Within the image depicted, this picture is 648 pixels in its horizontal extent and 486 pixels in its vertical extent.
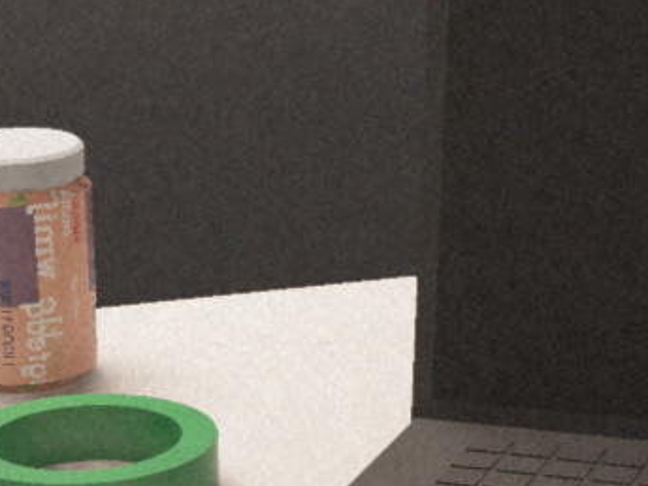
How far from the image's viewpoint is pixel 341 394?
1.207 meters

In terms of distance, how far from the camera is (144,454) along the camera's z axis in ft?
3.703

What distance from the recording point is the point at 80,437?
44.58 inches

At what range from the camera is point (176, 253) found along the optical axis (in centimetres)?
168.5

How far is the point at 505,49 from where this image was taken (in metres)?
1.110
